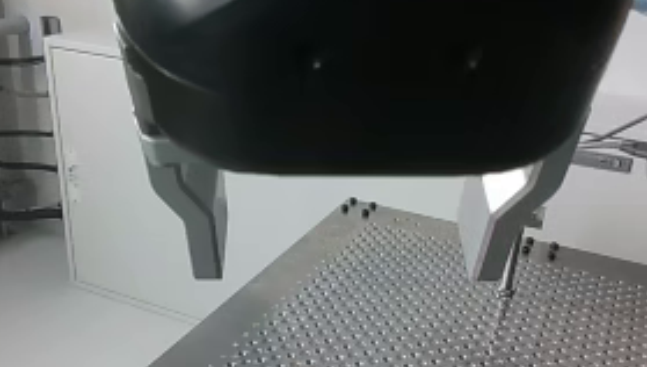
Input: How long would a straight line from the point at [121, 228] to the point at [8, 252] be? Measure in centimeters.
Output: 56.6
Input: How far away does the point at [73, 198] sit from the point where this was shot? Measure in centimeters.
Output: 187.9
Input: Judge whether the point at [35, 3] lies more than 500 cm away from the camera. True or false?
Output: false
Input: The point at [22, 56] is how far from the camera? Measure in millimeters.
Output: 2087
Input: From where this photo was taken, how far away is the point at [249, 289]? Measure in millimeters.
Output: 749
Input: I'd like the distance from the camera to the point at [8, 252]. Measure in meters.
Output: 2.169
